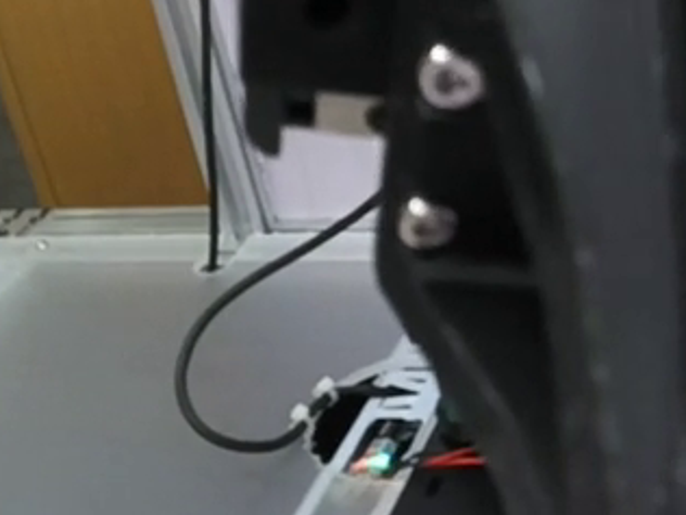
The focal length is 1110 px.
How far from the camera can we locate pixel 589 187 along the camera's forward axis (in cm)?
8.0

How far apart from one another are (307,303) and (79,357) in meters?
0.15

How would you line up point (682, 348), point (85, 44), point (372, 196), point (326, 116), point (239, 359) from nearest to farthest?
point (682, 348)
point (326, 116)
point (239, 359)
point (372, 196)
point (85, 44)

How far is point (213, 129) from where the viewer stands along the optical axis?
29.27 inches

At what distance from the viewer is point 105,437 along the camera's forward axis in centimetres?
60.0

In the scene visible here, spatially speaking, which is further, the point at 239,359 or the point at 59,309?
the point at 59,309

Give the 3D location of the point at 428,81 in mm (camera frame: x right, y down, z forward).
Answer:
(8, -17, 107)

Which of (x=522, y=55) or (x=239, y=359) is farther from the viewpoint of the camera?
(x=239, y=359)

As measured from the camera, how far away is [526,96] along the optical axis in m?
0.08

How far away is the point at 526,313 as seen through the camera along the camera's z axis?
117 mm

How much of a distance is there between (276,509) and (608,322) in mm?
453

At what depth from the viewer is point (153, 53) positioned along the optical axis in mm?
1456

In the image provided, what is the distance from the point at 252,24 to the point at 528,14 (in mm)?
50

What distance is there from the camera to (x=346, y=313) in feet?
2.16

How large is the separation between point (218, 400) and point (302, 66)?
0.49m

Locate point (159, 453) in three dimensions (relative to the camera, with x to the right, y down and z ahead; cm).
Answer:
(-9.6, 10.2, 57.4)

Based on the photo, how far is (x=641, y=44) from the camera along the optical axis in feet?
0.28

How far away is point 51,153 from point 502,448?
1.60 meters

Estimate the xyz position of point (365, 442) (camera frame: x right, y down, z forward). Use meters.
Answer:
(0.011, 0.092, 0.547)

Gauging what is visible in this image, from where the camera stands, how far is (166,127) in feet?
4.96

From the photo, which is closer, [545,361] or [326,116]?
[545,361]

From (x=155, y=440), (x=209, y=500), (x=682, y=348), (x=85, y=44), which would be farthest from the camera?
(x=85, y=44)
